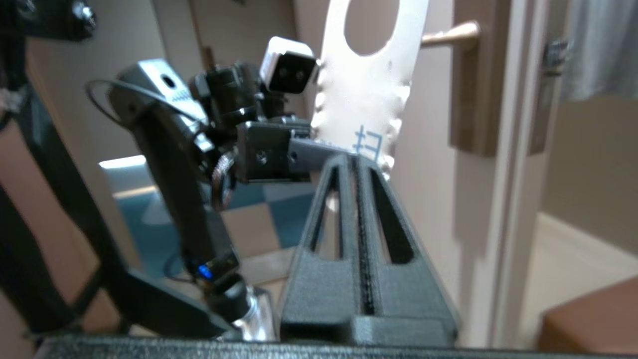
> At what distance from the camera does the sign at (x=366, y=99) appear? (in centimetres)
20.8 centimetres
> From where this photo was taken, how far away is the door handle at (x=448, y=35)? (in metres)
0.383 metres
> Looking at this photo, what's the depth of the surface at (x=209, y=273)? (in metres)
0.536 metres
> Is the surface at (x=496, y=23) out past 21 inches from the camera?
no
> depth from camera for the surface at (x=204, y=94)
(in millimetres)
328 millimetres
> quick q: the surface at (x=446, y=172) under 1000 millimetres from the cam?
yes
